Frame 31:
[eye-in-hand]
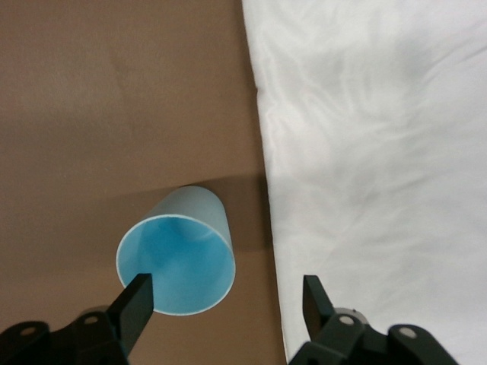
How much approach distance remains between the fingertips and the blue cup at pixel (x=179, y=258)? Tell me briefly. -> The blue cup at pixel (x=179, y=258) is 8.5 centimeters ahead.
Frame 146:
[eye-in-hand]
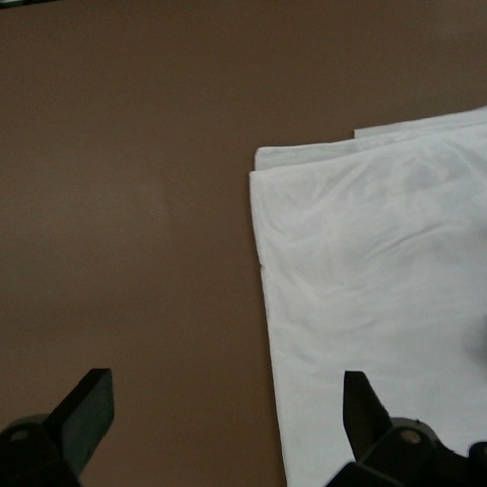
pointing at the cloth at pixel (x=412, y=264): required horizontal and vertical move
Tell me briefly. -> 20.8 centimeters to the right and 1.3 centimeters up should do it.
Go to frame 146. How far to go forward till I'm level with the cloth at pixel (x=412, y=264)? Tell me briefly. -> Estimated 32.7 centimeters.
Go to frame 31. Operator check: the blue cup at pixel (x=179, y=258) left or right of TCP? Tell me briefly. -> From what I can see, left.
